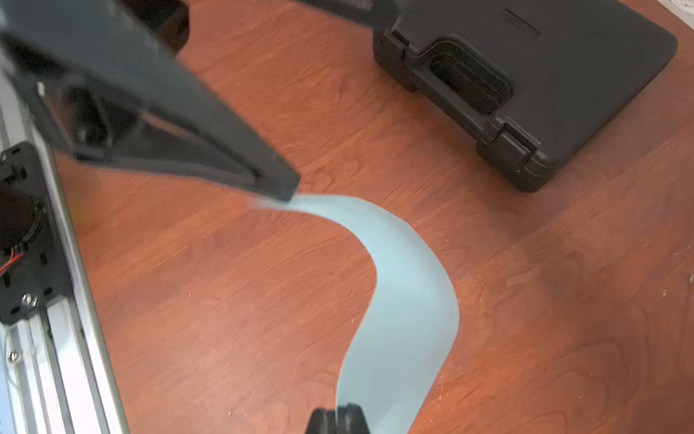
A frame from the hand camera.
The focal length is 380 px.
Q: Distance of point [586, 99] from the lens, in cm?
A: Approx. 33.2 centimeters.
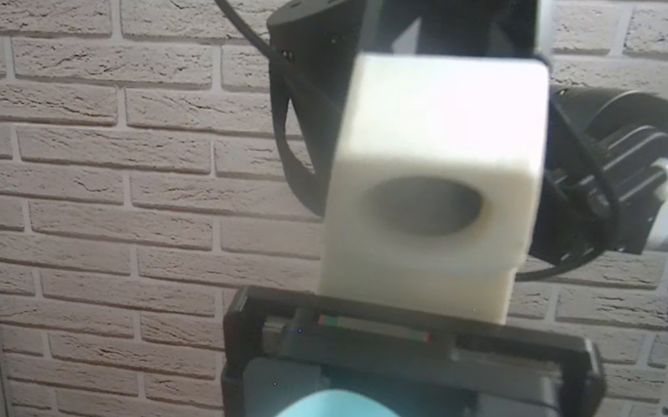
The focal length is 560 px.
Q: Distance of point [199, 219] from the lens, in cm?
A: Approx. 70.3 centimeters.
